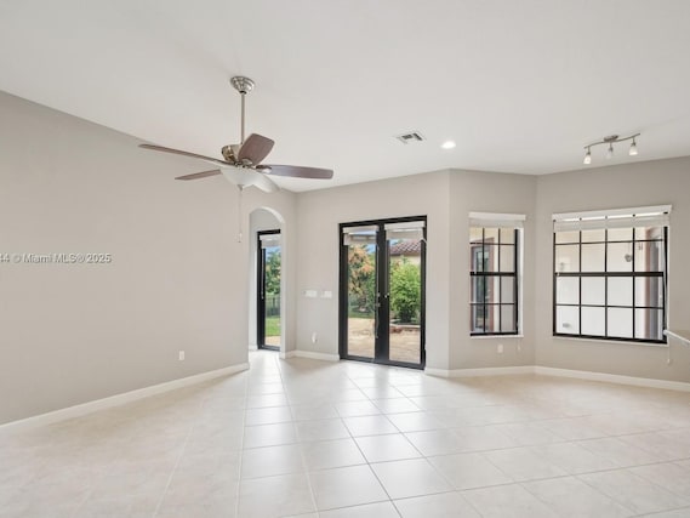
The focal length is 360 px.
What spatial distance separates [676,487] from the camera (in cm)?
242

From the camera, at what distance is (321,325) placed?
19.6 feet

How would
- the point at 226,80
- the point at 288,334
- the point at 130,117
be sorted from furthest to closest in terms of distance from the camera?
the point at 288,334 > the point at 130,117 > the point at 226,80

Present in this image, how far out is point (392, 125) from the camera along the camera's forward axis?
3580 mm

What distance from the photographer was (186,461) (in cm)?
265

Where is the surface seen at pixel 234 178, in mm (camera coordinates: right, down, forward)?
(-845, -612, 2761)

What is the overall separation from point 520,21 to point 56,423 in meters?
4.75

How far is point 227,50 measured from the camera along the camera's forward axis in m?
2.36

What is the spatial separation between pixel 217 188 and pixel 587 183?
5.02 metres

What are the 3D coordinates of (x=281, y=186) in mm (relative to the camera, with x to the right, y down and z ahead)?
(-1024, -1178, 5860)

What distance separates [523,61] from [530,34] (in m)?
0.29

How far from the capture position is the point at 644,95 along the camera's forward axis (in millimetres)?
2964

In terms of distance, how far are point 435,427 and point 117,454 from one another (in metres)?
2.62

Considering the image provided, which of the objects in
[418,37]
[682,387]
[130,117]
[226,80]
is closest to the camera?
[418,37]

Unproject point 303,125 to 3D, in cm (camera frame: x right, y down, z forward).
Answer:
(-41, -131, 356)

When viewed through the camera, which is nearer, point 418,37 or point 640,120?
point 418,37

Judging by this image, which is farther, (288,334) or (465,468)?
(288,334)

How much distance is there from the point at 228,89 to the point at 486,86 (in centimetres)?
203

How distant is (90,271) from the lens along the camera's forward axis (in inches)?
142

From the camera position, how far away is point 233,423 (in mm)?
3336

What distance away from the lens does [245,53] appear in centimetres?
240

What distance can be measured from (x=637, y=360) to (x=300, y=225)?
5127 millimetres
